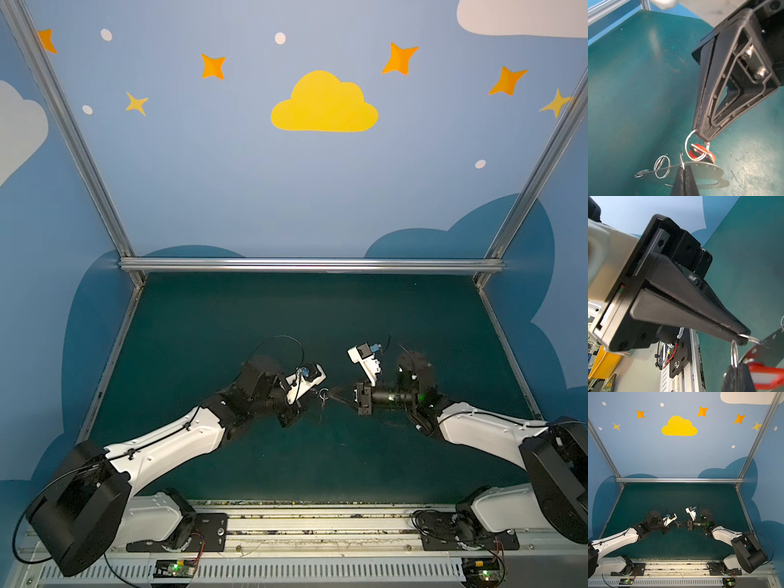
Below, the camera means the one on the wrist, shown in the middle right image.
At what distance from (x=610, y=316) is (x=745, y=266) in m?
0.30

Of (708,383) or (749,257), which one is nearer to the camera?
(708,383)

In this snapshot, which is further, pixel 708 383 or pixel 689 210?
pixel 689 210

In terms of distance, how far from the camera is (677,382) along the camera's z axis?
0.43 m

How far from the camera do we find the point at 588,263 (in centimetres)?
9.3

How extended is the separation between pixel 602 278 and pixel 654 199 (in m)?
0.57

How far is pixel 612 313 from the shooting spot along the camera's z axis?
14.8 centimetres

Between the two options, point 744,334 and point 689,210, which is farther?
point 689,210

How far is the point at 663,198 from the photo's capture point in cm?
63.0

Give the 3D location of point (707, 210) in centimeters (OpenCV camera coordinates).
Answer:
(8.0, -28.6, 63.3)

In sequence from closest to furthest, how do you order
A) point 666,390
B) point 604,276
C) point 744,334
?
point 744,334
point 604,276
point 666,390

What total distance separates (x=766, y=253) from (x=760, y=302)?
0.338 feet

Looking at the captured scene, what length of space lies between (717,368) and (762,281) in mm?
166

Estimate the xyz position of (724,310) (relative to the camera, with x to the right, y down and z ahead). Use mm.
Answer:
(29, 11, 134)

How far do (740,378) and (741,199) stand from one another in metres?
0.60

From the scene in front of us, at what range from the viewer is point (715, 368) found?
0.34 metres

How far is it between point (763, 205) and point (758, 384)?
1.455ft

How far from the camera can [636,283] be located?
0.466ft

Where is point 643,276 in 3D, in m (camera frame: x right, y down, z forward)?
(-0.028, -0.013, 0.140)

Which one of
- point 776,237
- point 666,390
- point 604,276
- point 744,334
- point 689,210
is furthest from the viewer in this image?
point 689,210

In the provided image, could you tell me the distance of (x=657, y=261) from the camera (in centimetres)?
13.8

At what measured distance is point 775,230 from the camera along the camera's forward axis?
33.7 centimetres

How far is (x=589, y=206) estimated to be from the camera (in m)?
0.19
